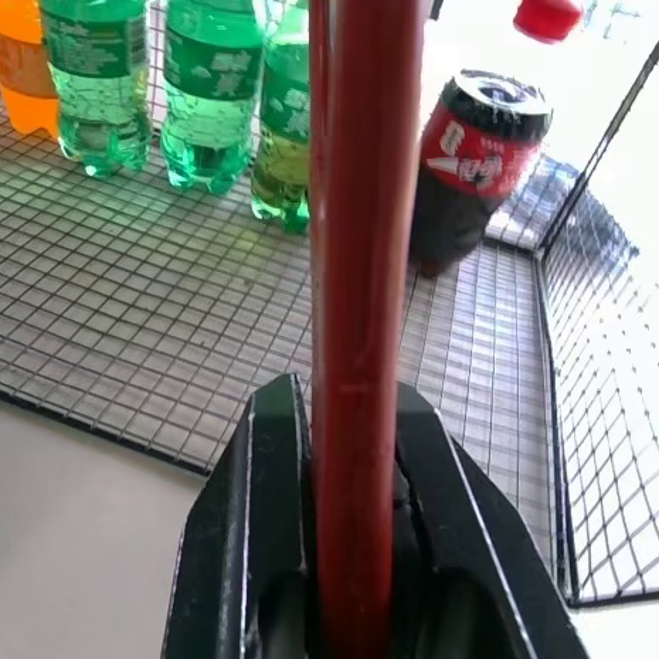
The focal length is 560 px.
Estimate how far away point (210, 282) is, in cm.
31.4
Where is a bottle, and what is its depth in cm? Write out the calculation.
Pixel: (95, 38)
Edges: (57, 89), (146, 85)
Size in pixels = √((146 - 57)² + (89 - 85)²) = 89 px
Real size ≈ 5.2 cm
Distance = focal length × real size / size in pixels = 560 × 5.2 / 89 = 32.7 cm
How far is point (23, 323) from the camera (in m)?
0.265
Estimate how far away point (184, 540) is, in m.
0.063
